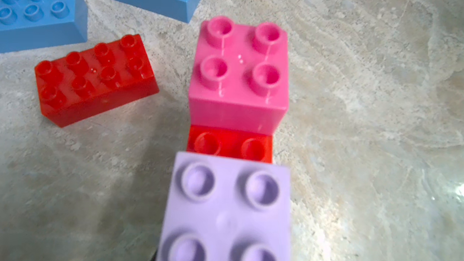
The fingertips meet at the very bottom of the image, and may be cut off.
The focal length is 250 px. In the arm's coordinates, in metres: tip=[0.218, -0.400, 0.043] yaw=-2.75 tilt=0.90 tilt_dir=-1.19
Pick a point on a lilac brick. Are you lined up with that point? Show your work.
Lilac brick: pixel (226, 228)
Going straight down, the gripper lands at: (215, 256)
Error right in the picture ≈ 0.003 m
Error up in the picture ≈ 0.009 m
Picture right, in the arm's axes = (cos(yaw), sin(yaw)) = (cos(-2.75), sin(-2.75)) = (-0.924, -0.382)
Picture up, in the arm's axes = (-sin(yaw), cos(yaw)) = (0.382, -0.924)
Move = error right * picture right + error up * picture up = 0.003 * (-0.924, -0.382) + 0.009 * (0.382, -0.924) = (0.001, -0.009) m
Goal = tip + move = (0.218, -0.400) + (0.001, -0.009) = (0.219, -0.409) m
Distance to move = sqrt(0.001^2 + (-0.009)^2) = 0.009 m
Lined up (within 0.02 m)? 0.009 < 0.02, so yes
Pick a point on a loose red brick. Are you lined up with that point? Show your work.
Loose red brick: pixel (94, 80)
Going straight down, the gripper lands at: (215, 256)
Error right in the picture ≈ -0.069 m
Error up in the picture ≈ 0.085 m
Picture right, in the arm's axes = (cos(yaw), sin(yaw)) = (cos(-2.75), sin(-2.75)) = (-0.924, -0.382)
Picture up, in the arm's axes = (-sin(yaw), cos(yaw)) = (0.382, -0.924)
Move = error right * picture right + error up * picture up = -0.069 * (-0.924, -0.382) + 0.085 * (0.382, -0.924) = (0.096, -0.052) m
Goal = tip + move = (0.218, -0.400) + (0.096, -0.052) = (0.314, -0.452) m
Distance to move = sqrt(0.096^2 + (-0.052)^2) = 0.109 m
Lined up (within 0.02 m)? 0.109 >= 0.02, so no
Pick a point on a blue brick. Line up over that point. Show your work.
Blue brick: pixel (26, 16)
Going straight down, the gripper lands at: (215, 256)
Error right in the picture ≈ -0.116 m
Error up in the picture ≈ 0.123 m
Picture right, in the arm's axes = (cos(yaw), sin(yaw)) = (cos(-2.75), sin(-2.75)) = (-0.924, -0.382)
Picture up, in the arm's axes = (-sin(yaw), cos(yaw)) = (0.382, -0.924)
Move = error right * picture right + error up * picture up = -0.116 * (-0.924, -0.382) + 0.123 * (0.382, -0.924) = (0.154, -0.069) m
Goal = tip + move = (0.218, -0.400) + (0.154, -0.069) = (0.372, -0.469) m
Distance to move = sqrt(0.154^2 + (-0.069)^2) = 0.169 m
Lined up to begin with (within 0.02 m)? 0.169 >= 0.02, so no
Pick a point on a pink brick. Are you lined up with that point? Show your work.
Pink brick: pixel (238, 76)
Going straight down, the gripper lands at: (215, 256)
Error right in the picture ≈ 0.007 m
Error up in the picture ≈ 0.048 m
Picture right, in the arm's axes = (cos(yaw), sin(yaw)) = (cos(-2.75), sin(-2.75)) = (-0.924, -0.382)
Picture up, in the arm's axes = (-sin(yaw), cos(yaw)) = (0.382, -0.924)
Move = error right * picture right + error up * picture up = 0.007 * (-0.924, -0.382) + 0.048 * (0.382, -0.924) = (0.012, -0.047) m
Goal = tip + move = (0.218, -0.400) + (0.012, -0.047) = (0.230, -0.447) m
Distance to move = sqrt(0.012^2 + (-0.047)^2) = 0.049 m
Lined up (within 0.02 m)? 0.049 >= 0.02, so no
